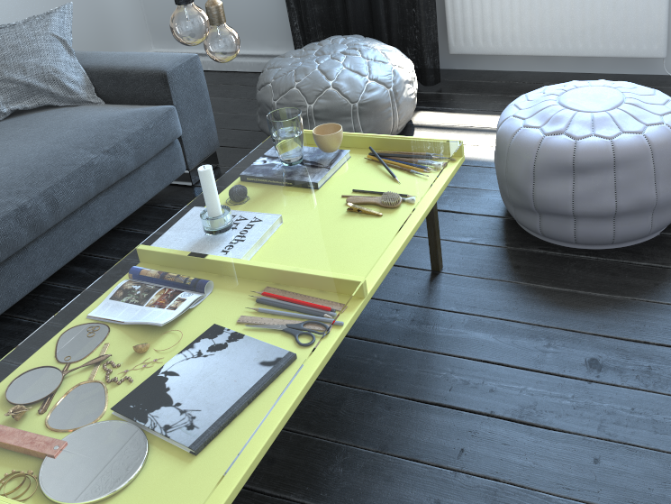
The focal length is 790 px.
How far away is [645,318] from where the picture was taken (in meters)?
2.07

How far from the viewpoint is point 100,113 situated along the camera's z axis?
285cm

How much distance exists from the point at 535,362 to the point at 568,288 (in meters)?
0.33

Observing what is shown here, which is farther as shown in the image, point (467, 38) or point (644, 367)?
point (467, 38)

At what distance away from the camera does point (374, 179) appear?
11525mm

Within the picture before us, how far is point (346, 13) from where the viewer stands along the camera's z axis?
3662 mm

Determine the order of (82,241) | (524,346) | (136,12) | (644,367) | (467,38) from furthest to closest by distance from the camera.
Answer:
(136,12), (467,38), (82,241), (524,346), (644,367)

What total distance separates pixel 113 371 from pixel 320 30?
872cm

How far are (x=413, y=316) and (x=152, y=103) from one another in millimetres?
1371

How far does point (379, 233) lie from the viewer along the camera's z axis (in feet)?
37.0

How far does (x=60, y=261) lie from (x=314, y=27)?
1802mm

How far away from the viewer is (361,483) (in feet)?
5.78

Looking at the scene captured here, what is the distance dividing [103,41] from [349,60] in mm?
1702

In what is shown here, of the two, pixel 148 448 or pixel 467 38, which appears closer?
pixel 467 38

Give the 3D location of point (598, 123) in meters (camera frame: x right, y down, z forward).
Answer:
(0.76, -0.37, 2.24)

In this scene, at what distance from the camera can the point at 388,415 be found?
192 centimetres

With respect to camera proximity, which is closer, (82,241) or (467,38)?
(82,241)

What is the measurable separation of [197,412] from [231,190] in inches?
128

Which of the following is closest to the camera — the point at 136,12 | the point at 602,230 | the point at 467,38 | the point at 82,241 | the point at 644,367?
the point at 644,367

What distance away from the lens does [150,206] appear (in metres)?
3.04

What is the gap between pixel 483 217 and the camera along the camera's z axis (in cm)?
261

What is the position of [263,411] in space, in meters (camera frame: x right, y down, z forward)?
(-0.95, 2.09, 10.95)

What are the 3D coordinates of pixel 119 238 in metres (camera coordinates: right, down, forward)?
(-0.76, -0.05, 2.85)
